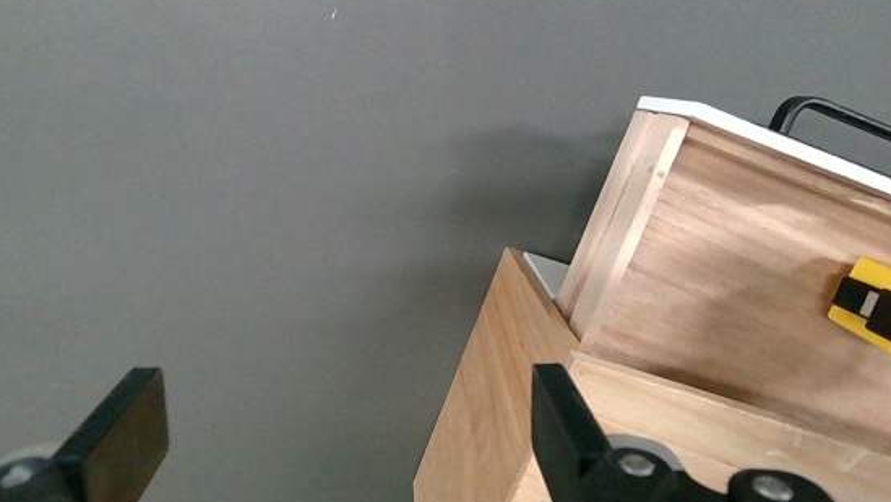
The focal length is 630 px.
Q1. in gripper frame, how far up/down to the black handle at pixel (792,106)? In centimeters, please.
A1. 8.2 cm up

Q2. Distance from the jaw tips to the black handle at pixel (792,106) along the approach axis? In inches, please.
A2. 9.6 in

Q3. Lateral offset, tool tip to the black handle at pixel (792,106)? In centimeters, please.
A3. 26.6 cm right

